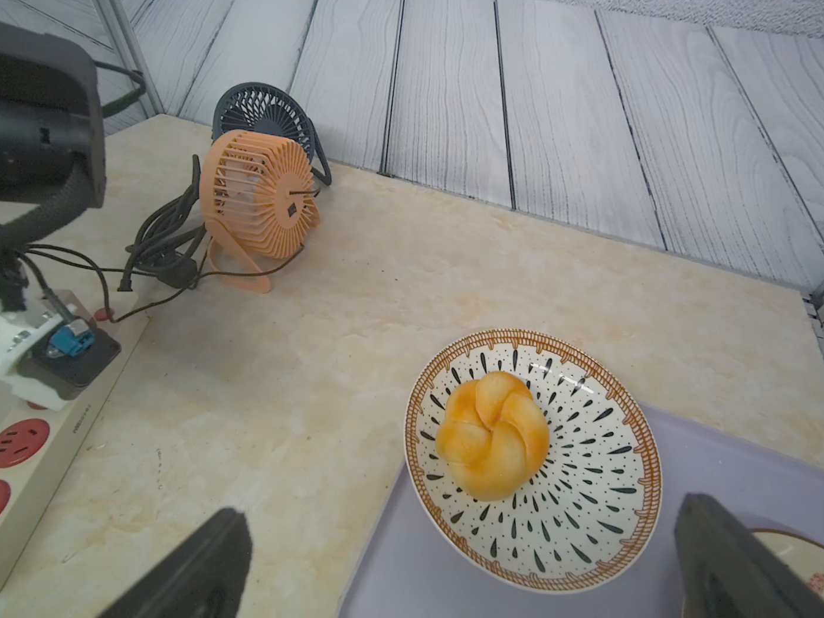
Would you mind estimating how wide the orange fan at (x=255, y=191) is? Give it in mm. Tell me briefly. The width of the orange fan at (x=255, y=191) is 124mm.
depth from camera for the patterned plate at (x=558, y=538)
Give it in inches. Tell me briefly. From where the picture was taken, the patterned plate at (x=558, y=538) is about 11.2in away.
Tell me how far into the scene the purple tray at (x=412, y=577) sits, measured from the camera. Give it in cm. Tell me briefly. In camera coordinates, the purple tray at (x=412, y=577) has a depth of 27.4cm.
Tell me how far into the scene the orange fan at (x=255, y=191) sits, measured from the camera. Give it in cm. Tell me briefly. The camera sees the orange fan at (x=255, y=191) at a depth of 40.2cm.
